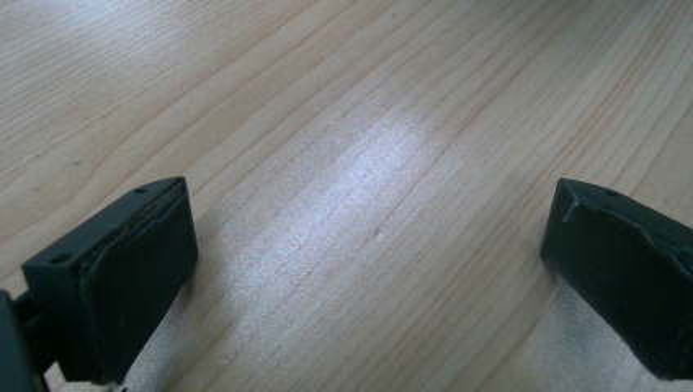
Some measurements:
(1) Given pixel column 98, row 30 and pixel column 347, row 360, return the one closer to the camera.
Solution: Pixel column 347, row 360
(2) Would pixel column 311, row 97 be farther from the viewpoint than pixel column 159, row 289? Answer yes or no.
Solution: Yes
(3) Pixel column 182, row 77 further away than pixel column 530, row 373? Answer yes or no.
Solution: Yes
